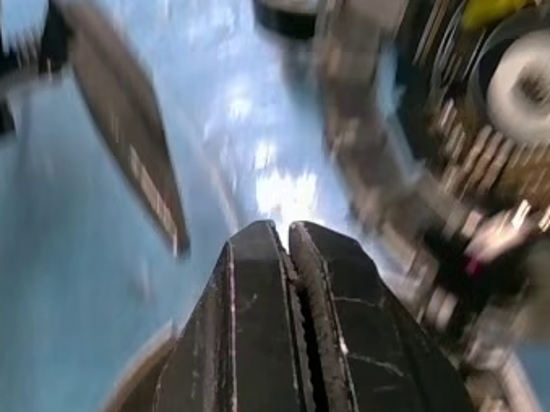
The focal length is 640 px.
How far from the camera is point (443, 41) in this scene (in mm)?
114

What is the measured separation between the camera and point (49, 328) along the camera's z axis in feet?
0.614

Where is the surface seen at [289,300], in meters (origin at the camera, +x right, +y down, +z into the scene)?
(0.002, 0.011, 0.074)

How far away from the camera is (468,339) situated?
0.124m

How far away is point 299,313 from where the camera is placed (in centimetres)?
7.3

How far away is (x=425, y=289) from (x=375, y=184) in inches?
0.88

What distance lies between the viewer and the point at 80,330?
0.602ft

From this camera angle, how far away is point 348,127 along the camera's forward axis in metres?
0.130

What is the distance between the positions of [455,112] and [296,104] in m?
0.110

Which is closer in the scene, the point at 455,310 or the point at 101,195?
the point at 455,310

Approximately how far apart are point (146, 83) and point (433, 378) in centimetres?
10.0

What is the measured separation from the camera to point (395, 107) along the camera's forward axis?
12.4 cm

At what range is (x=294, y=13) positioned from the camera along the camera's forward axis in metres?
0.223

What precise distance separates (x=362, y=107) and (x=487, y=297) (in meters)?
0.042

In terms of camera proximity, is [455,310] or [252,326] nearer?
[252,326]

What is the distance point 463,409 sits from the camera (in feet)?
0.218

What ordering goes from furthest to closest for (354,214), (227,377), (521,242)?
(354,214) > (521,242) > (227,377)

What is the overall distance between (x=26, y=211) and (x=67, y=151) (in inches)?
1.19

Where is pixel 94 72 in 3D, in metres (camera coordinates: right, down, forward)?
(-0.042, -0.031, 0.146)

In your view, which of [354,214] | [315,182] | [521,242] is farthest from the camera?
[315,182]

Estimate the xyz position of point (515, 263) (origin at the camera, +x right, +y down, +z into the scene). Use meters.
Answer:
(0.041, 0.010, 0.115)

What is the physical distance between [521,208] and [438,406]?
5.9 centimetres
